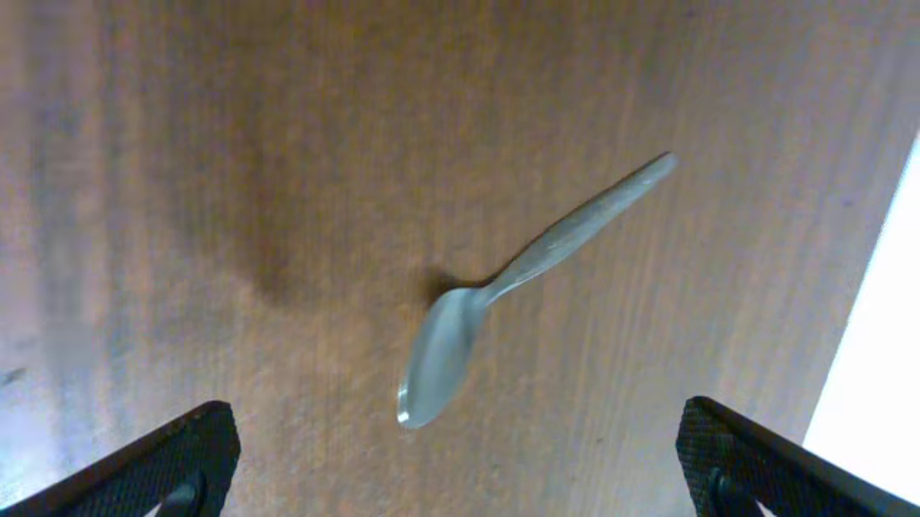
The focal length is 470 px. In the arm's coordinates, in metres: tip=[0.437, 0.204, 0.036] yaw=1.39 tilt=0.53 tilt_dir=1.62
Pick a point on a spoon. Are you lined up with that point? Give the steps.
Spoon: at (442, 346)
Going straight down, the gripper lands at: (377, 330)
Gap right in the image ≈ 0.019 m
Gap up in the image ≈ -0.009 m
Image right, in the arm's axes = (cos(yaw), sin(yaw)) = (cos(1.39), sin(1.39)) = (0.180, 0.984)
Image up, in the arm's axes = (-sin(yaw), cos(yaw)) = (-0.984, 0.180)
Move = gap right × image right + gap up × image up = 0.019 × (0.180, 0.984) + (-0.009) × (-0.984, 0.180) = (0.012, 0.017) m
Goal = tip + move = (0.437, 0.204) + (0.012, 0.017) = (0.449, 0.221) m
Length of the move = √(0.012² + 0.017²) = 0.021 m
Lined up (within 0.02 m)? 0.021 ≥ 0.02, so no
